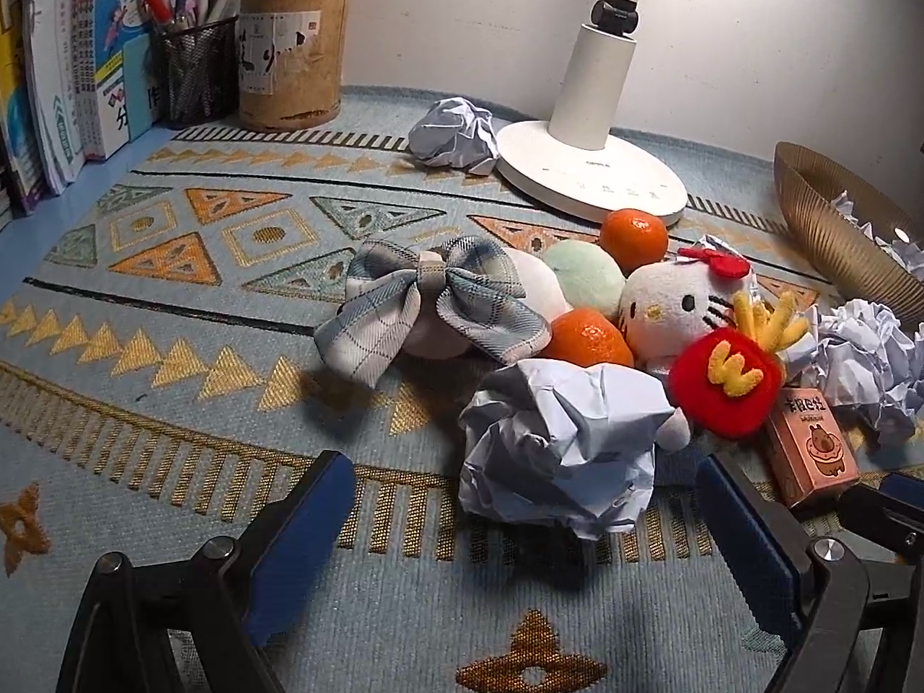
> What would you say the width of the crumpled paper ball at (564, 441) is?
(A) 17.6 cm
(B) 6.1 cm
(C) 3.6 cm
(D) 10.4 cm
B
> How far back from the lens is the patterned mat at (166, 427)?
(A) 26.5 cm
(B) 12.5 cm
B
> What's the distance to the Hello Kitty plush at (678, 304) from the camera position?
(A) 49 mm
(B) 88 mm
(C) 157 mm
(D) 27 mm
C
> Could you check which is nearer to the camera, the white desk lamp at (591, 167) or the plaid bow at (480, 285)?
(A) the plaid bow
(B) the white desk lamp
A
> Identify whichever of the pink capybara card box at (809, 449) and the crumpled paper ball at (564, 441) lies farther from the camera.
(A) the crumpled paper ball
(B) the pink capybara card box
B
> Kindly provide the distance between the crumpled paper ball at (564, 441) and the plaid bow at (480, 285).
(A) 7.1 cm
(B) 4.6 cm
A
